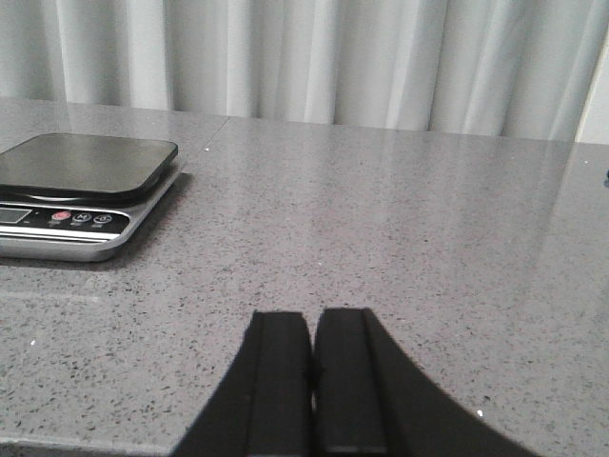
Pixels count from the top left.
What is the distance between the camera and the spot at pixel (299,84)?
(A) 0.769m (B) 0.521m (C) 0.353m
A
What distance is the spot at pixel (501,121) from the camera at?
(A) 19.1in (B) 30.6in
B
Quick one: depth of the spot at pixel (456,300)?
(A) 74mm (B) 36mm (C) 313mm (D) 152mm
C
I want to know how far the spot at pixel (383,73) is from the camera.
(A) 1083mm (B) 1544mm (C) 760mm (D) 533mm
C
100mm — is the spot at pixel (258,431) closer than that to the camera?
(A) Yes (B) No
A
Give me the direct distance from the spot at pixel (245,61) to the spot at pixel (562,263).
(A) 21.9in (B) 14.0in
A
